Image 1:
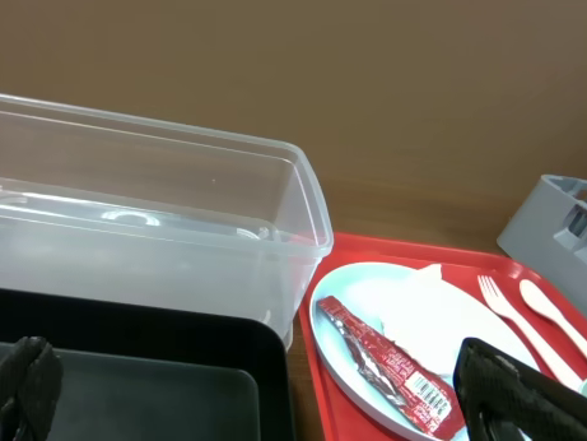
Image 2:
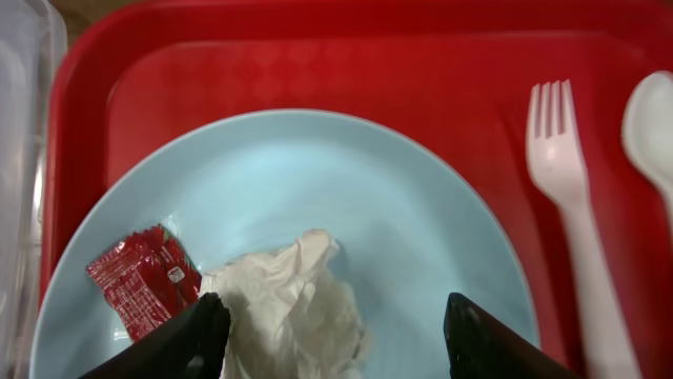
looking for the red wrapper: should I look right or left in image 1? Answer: right
